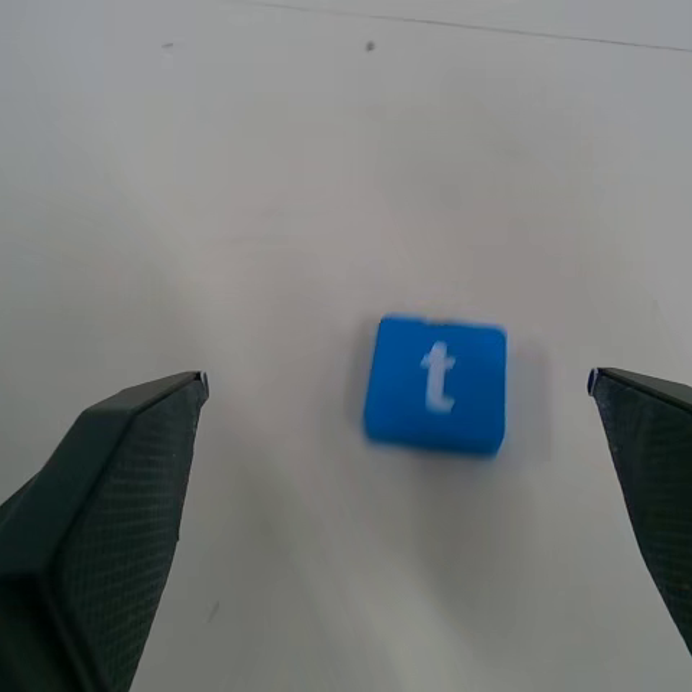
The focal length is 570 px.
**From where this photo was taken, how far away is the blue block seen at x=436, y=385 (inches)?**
Around 5.4 in.

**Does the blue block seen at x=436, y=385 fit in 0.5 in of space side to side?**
no

